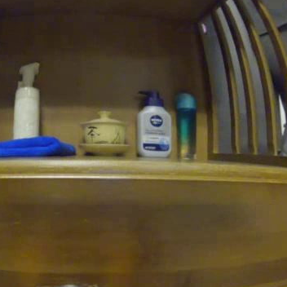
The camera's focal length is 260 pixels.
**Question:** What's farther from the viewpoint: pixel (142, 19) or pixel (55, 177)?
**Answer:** pixel (142, 19)

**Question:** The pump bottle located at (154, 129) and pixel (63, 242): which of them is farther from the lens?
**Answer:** the pump bottle located at (154, 129)

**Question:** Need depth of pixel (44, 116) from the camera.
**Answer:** 45.3 cm

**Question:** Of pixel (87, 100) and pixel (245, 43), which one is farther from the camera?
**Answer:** pixel (87, 100)

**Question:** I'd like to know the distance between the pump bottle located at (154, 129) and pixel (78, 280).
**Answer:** 36.6 cm

